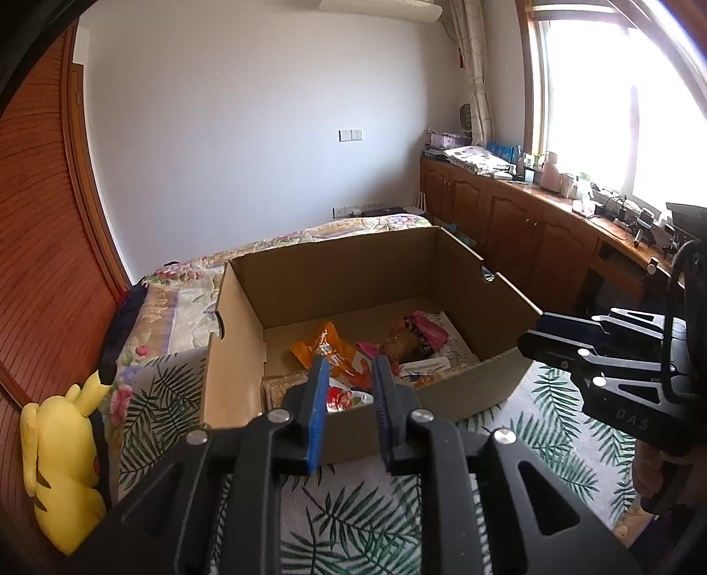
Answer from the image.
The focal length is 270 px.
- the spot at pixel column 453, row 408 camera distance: 0.22 meters.
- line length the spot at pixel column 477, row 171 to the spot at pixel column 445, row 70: 1.06 meters.
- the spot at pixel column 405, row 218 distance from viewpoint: 1.34 meters.
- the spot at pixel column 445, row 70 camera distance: 1.54 meters.
